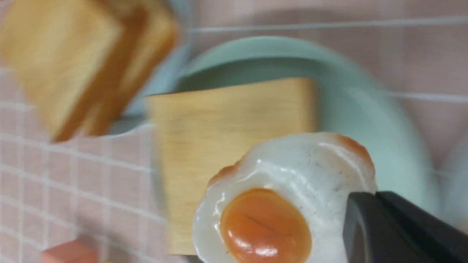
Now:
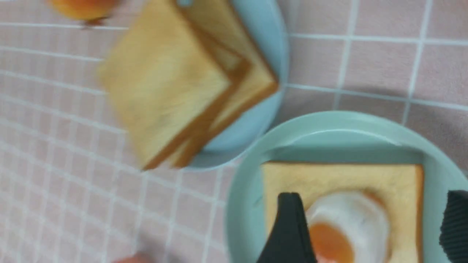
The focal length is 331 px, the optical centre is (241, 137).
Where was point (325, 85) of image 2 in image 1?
[234, 24]
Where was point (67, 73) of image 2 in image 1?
out of view
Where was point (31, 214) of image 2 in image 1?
out of view
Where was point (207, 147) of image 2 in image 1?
[127, 112]
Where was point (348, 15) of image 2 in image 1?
out of view
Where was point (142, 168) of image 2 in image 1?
[55, 141]
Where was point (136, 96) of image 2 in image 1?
[35, 63]
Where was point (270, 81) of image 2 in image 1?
[170, 24]
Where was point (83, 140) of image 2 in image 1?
[10, 126]
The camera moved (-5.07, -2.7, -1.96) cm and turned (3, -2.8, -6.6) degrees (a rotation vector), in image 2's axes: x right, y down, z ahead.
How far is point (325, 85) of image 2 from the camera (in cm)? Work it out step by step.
Same point in image 1: (234, 24)
Lens distortion: small
With the camera's turn undone = (234, 24) rotated by (-3, 2.8, 6.6) degrees = (262, 44)
Parallax in x = 262 - 325 = -63 px
Pixels from centre = 262 - 241 = 21 px
Depth = (focal length * move right - pixels from centre * move ahead) / parallax = (331 * (-5.07) - 21 * (-1.96)) / (-63) = (-1678.17 - (-41.16)) / (-63) = -1637.01 / (-63) = 26.0 cm
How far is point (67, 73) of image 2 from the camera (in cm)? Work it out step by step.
Same point in image 1: out of view, so can't triangulate
Estimated depth ≈ 45.4 cm
